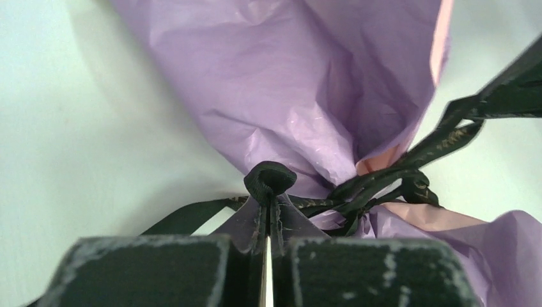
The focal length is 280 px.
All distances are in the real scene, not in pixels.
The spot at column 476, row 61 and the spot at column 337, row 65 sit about 0.251 meters from each other.
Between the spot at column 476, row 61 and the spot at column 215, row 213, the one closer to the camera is the spot at column 215, row 213.
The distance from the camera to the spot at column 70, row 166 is 0.180 meters.
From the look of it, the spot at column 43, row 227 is 0.168 meters from the camera.
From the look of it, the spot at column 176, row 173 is 0.199 meters from the camera.
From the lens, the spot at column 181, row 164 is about 0.201 meters away.
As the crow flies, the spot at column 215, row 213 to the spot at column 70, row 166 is 0.100 meters.
